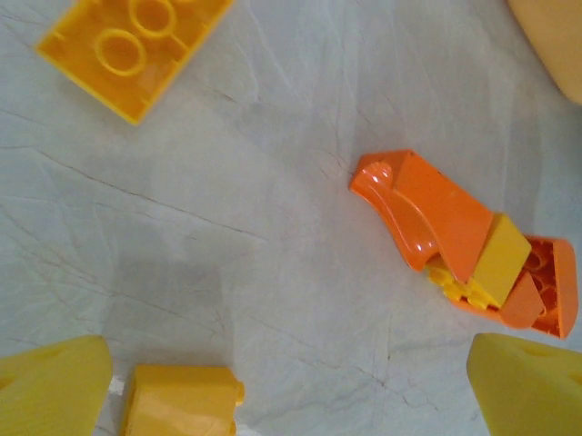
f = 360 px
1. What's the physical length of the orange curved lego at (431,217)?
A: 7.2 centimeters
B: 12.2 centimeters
A: 7.2 centimeters
